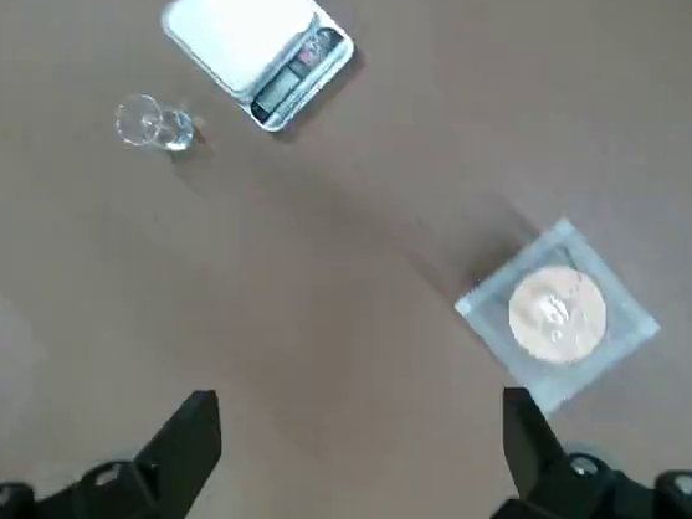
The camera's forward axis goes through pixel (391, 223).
Question: How many cm is the balance from the camera along each axis? The axes are x forward, y left, z up; give signed x, y, z.
Answer: (55.6, 16.4, 22.7)

Question: where is the round tan disc relative to the camera? answer as x, y, z in cm, using x forward, y left, z up.
Answer: (41.7, -14.4, -7.3)

